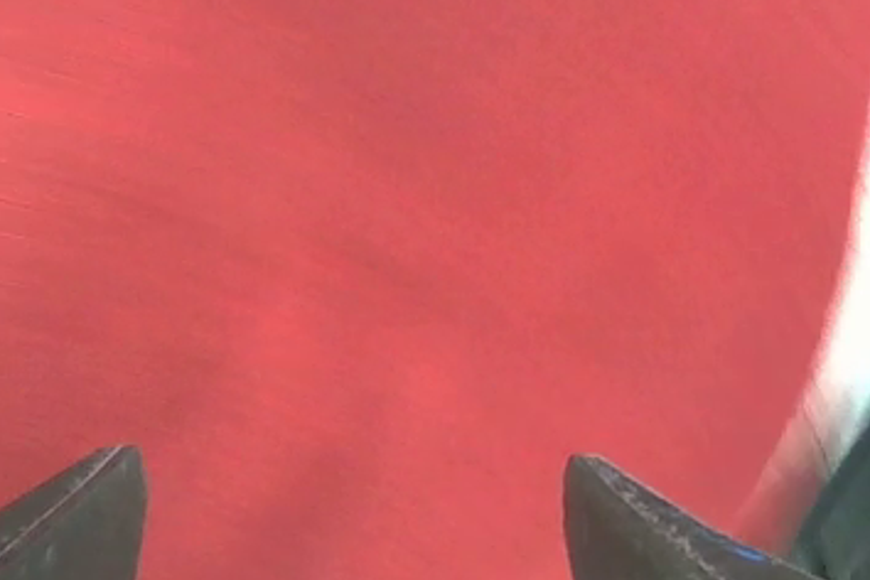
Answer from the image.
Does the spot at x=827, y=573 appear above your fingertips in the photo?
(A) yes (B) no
B
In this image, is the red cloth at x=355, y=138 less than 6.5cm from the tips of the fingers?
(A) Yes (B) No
B
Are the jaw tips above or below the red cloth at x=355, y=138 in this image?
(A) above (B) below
B
